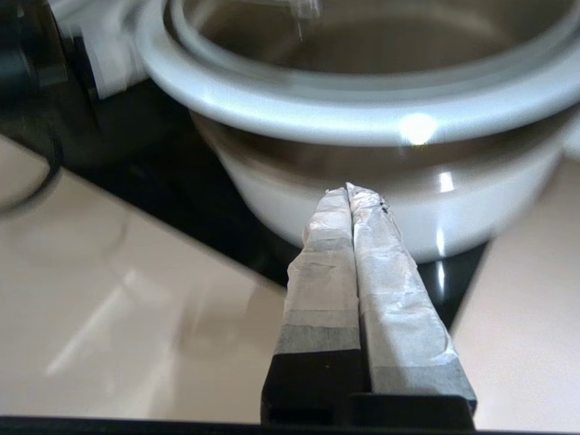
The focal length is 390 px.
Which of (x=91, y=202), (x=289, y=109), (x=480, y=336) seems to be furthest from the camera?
(x=91, y=202)

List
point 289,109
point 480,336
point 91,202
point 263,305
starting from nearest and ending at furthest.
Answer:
point 289,109 < point 480,336 < point 263,305 < point 91,202

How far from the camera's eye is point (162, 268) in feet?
1.221

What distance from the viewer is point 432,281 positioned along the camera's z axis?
305 mm

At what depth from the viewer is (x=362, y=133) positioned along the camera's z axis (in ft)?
0.620

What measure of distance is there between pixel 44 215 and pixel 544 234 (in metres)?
0.491

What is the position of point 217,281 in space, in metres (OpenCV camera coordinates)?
(-0.064, 0.057, 0.353)

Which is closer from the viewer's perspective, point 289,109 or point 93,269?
point 289,109

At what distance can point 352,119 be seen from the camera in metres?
0.189

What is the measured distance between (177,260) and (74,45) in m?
0.194

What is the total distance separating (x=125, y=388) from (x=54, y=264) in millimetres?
155

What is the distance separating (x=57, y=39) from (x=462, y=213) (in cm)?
27.9

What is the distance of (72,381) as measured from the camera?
13.11 inches

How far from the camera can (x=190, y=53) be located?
23.3 cm

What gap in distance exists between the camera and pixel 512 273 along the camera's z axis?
11.64 inches

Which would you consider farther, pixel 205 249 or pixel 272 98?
pixel 205 249

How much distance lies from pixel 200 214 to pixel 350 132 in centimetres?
24.0

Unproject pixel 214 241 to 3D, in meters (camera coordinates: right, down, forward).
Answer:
(-0.071, 0.023, 0.375)

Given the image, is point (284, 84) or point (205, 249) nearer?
point (284, 84)

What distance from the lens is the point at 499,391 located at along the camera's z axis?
0.258 metres

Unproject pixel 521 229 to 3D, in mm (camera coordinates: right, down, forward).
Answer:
(195, 10, 313)

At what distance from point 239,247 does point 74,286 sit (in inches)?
6.38

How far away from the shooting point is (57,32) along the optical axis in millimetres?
245
